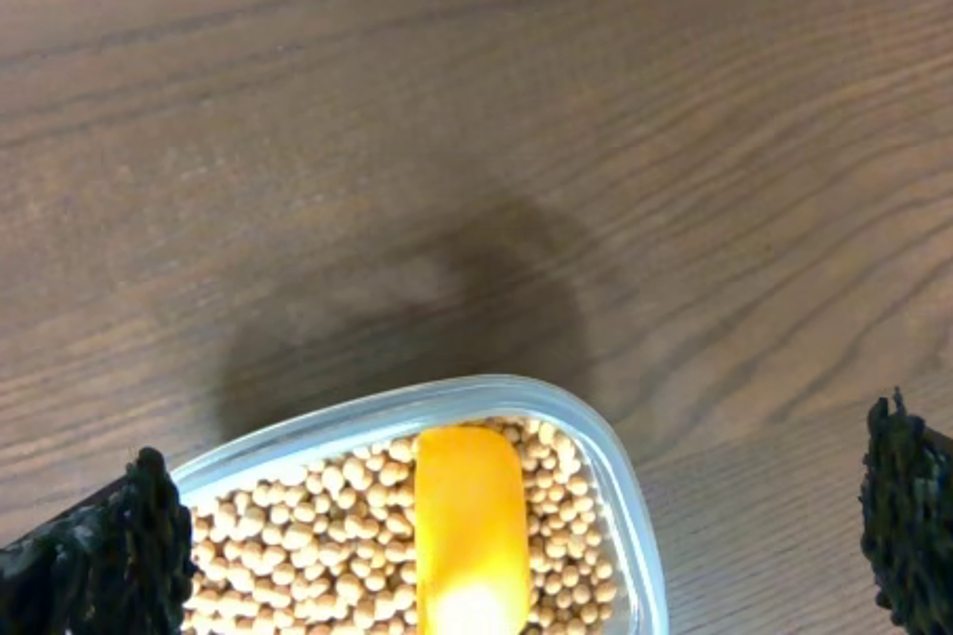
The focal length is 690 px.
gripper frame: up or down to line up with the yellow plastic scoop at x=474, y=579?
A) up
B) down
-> B
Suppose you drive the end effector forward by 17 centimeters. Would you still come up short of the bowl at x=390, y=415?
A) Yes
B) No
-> B
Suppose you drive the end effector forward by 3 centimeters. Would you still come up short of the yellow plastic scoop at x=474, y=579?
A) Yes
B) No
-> A
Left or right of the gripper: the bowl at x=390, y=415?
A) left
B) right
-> A
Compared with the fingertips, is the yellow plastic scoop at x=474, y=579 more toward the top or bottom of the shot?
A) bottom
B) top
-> A
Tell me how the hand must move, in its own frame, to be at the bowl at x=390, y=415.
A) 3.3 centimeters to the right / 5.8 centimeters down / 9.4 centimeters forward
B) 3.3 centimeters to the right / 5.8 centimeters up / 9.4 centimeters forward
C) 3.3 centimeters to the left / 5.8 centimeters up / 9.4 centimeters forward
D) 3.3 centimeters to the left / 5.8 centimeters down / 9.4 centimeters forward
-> D
